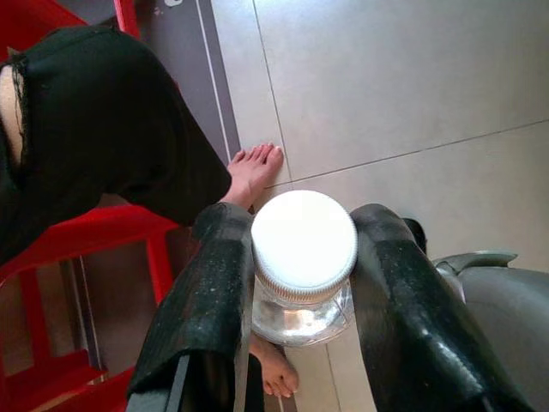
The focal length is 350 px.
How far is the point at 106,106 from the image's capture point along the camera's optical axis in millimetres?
247

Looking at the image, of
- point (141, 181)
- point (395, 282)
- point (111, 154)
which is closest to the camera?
point (395, 282)

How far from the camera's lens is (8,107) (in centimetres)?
21.1

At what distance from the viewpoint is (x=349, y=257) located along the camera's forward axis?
8.4 cm

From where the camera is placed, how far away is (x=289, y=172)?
701mm

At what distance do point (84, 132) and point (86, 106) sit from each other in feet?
0.060

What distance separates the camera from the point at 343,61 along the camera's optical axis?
0.661 meters

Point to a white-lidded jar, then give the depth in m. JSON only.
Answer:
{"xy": [304, 258], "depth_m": 0.084}

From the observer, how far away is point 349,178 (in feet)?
2.201

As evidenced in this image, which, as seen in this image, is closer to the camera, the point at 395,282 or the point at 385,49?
the point at 395,282

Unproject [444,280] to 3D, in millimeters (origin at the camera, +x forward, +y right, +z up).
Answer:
(64, 31, -14)

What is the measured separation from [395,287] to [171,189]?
0.325 meters

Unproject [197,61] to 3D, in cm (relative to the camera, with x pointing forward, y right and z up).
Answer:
(74.0, -17.3, 30.7)

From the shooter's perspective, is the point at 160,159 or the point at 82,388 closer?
the point at 160,159

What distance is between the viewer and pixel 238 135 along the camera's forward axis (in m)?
0.717

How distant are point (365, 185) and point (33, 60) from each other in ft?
1.805

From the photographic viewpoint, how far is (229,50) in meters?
0.724

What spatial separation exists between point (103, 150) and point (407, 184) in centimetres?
53.2
